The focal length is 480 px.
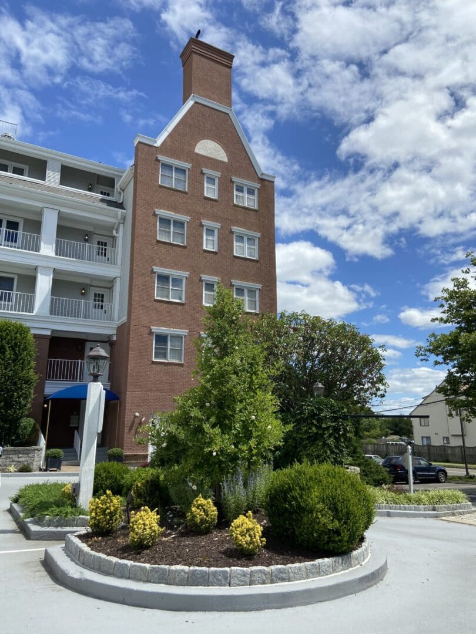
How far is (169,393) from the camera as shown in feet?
75.9

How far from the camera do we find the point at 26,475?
17.1 meters

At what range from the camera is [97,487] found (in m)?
10.3

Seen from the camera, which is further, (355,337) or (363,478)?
(355,337)

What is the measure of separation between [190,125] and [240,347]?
21.4m

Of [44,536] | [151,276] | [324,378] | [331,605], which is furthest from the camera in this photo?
[151,276]

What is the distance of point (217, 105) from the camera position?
1107 inches

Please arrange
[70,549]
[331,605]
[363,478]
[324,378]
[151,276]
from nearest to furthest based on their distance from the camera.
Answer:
[331,605], [70,549], [363,478], [324,378], [151,276]

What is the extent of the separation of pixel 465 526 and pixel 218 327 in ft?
24.3

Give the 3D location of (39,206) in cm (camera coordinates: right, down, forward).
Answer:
(-1006, -557, 2419)

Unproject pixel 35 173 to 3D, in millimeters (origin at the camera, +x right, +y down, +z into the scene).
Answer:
(-11458, -8132, 27078)

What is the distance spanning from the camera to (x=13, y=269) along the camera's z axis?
2409 cm

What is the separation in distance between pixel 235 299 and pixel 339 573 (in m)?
5.32

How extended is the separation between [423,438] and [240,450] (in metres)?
55.9

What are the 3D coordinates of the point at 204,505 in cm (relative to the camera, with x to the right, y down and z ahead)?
(-48, 275, 697)

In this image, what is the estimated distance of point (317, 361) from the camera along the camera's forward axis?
19.5 meters

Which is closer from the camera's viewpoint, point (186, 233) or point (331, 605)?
point (331, 605)

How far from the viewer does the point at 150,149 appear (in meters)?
25.2

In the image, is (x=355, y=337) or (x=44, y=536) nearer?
(x=44, y=536)

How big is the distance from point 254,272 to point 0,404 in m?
14.7

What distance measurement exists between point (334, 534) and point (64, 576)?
3462mm

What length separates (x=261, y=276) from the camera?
2752 cm

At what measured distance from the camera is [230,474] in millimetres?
8031
